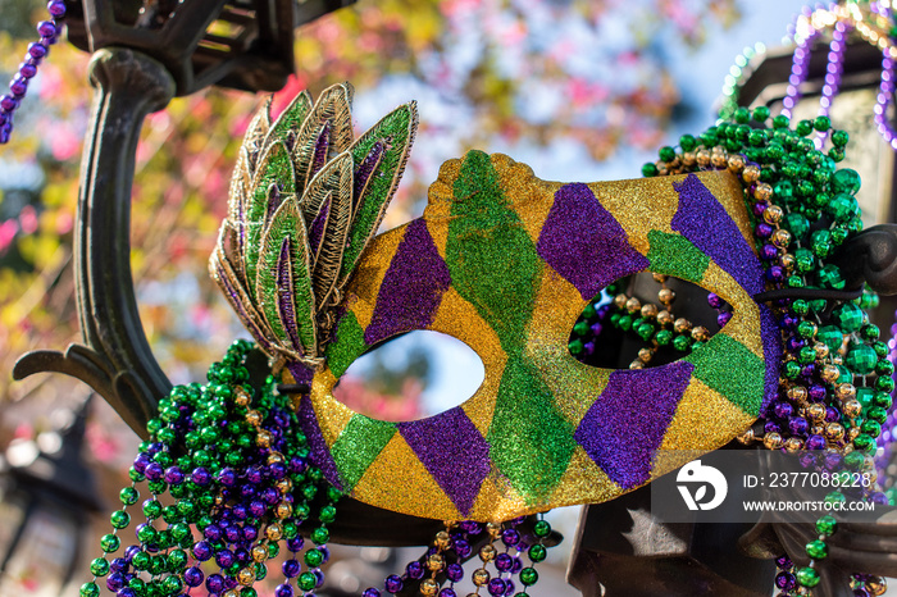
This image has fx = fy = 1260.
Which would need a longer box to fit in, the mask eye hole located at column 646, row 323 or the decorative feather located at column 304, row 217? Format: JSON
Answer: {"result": "decorative feather"}
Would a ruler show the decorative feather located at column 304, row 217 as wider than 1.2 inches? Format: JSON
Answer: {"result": true}
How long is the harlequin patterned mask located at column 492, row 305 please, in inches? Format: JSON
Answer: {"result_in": 8.1}
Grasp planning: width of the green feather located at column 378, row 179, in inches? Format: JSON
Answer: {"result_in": 0.7}
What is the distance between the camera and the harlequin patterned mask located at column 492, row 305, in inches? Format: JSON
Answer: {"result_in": 18.0}
